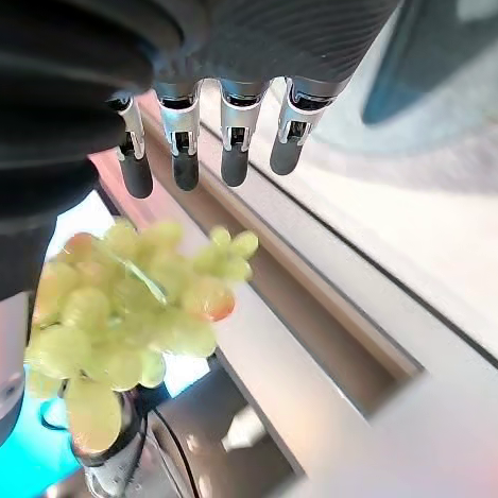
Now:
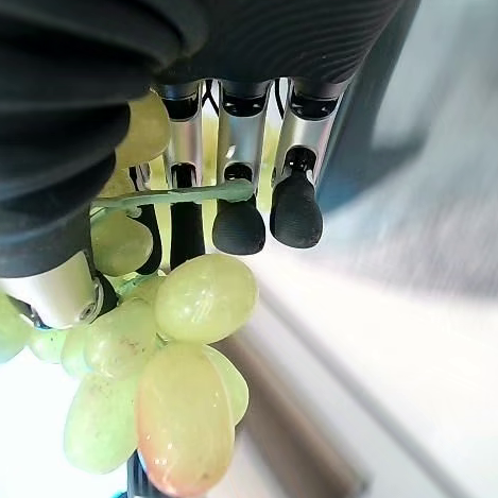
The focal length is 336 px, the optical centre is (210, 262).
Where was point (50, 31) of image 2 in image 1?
on the gripper
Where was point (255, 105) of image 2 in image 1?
on the gripper
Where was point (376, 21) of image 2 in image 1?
on the gripper
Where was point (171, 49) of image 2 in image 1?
on the gripper
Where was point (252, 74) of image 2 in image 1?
on the gripper
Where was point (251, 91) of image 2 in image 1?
on the gripper
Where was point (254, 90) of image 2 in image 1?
on the gripper
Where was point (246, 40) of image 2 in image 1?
on the gripper
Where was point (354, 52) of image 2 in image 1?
on the gripper
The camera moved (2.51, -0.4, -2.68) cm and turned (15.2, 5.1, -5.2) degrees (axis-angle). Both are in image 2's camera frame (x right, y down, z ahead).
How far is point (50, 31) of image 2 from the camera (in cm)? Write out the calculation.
Match in image 1: it moves with the camera, so can't triangulate
Depth by eye ≈ 3.8 cm
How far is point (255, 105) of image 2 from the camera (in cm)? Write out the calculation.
Match in image 1: it moves with the camera, so can't triangulate
Depth by eye ≈ 12.7 cm
